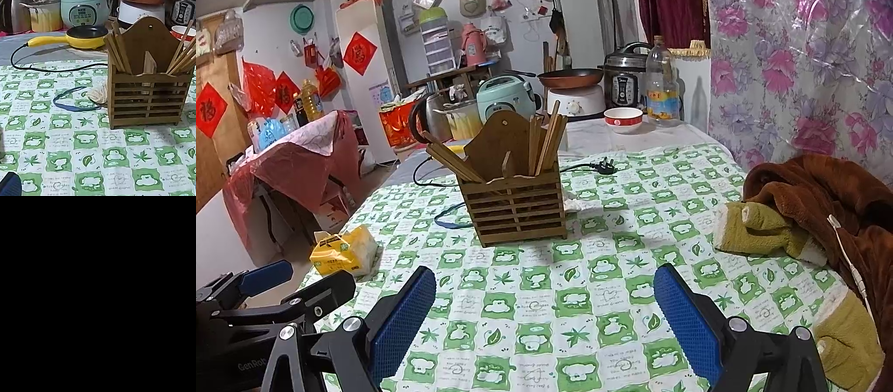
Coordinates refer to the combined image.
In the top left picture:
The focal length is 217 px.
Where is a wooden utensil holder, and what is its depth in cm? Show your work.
Location: (149, 95)
Edges: (136, 125), (167, 29)
Apparent span = sqrt((167 - 136)^2 + (125 - 29)^2) = 101 px
Physical span ≈ 19.1 cm
Depth = focal length * physical span / apparent span = 217 * 19.1 / 101 = 41.0 cm
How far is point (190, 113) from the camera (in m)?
0.456
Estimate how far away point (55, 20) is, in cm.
91.1
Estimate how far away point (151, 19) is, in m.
0.350
